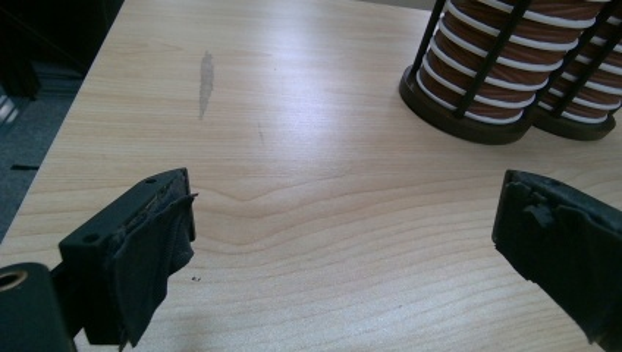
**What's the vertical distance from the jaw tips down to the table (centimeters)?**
4.3 centimetres

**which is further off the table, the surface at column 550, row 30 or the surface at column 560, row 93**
The surface at column 550, row 30

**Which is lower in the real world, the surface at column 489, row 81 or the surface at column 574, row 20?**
The surface at column 489, row 81

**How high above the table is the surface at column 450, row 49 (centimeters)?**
5.0 centimetres

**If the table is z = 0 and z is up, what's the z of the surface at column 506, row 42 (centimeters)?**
6.9 centimetres

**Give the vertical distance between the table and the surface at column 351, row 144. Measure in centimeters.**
0.0 centimetres

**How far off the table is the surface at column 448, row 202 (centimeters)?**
0.0 centimetres

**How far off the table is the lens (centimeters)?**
12.5 centimetres

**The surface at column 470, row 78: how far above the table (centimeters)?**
4.0 centimetres

